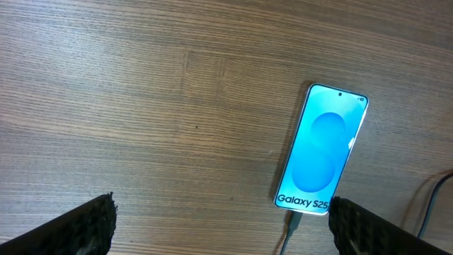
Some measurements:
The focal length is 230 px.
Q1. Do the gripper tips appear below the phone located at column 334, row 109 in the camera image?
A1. yes

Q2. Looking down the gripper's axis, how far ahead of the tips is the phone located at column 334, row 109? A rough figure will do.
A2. 16 centimeters

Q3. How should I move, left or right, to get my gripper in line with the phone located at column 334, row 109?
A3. right

